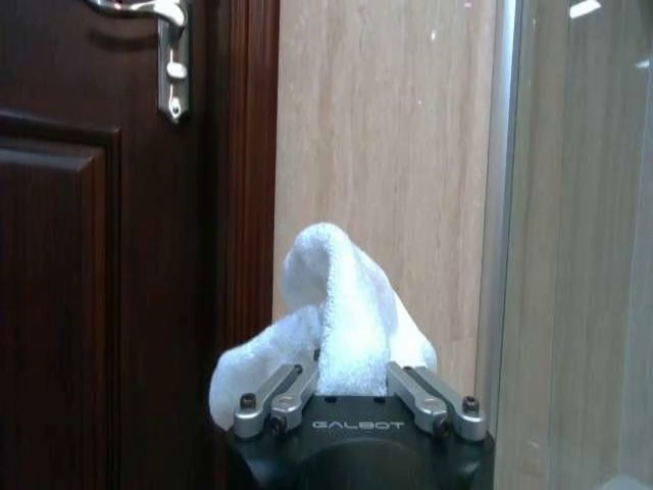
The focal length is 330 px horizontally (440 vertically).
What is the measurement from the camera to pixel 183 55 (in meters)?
0.50

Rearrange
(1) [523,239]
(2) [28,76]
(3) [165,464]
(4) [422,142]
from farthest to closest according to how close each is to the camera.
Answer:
(1) [523,239]
(4) [422,142]
(3) [165,464]
(2) [28,76]

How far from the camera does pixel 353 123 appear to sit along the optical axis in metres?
0.55

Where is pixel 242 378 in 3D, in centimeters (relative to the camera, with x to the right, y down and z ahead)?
(-6.9, 7.5, 25.7)

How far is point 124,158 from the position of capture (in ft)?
1.58

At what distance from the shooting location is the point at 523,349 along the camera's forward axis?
684mm

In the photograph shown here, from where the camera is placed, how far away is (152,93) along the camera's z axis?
492mm

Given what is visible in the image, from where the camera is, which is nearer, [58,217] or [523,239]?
[58,217]

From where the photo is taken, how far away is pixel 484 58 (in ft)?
2.31

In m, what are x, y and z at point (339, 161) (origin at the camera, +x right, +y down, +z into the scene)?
(0.014, -0.106, 0.544)

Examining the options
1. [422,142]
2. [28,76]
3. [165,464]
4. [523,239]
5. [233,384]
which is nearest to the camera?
[233,384]

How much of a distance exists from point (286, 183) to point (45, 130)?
319mm

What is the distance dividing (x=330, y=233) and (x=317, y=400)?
0.07 metres

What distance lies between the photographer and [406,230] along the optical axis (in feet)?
2.04

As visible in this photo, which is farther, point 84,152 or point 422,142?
point 422,142

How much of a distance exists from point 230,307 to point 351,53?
357mm

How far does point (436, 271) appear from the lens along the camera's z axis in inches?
26.24

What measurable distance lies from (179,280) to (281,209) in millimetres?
184

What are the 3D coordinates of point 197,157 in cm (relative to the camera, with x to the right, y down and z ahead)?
(-21.0, -10.7, 52.3)

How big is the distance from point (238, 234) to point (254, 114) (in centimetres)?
12.5

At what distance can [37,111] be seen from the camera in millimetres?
433

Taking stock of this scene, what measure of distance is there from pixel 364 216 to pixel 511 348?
1.318ft

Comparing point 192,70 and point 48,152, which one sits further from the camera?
point 192,70
